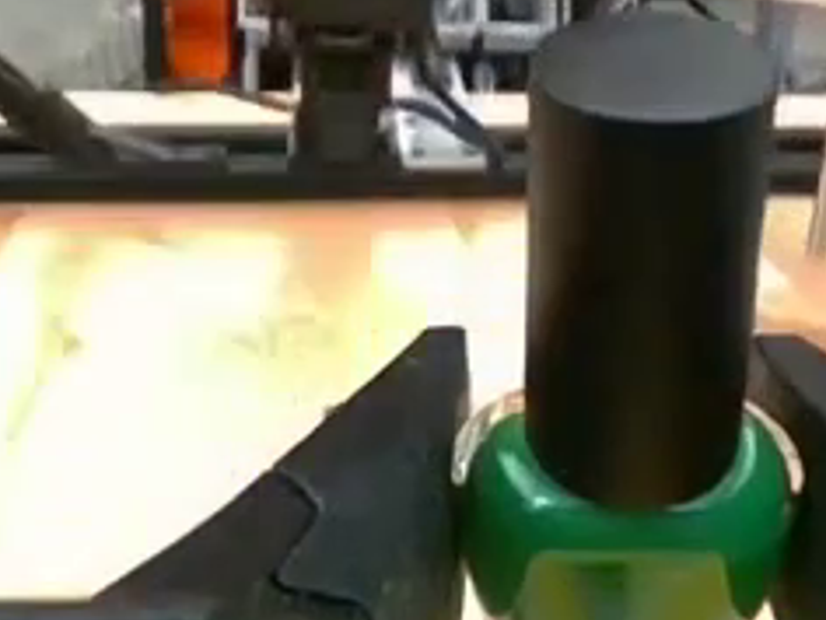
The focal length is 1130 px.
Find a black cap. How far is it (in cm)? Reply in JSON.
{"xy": [649, 82], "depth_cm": 7.6}
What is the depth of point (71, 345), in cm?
48.9
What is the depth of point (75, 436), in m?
0.432
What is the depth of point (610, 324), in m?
0.077
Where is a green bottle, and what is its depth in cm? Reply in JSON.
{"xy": [628, 474], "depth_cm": 8.2}
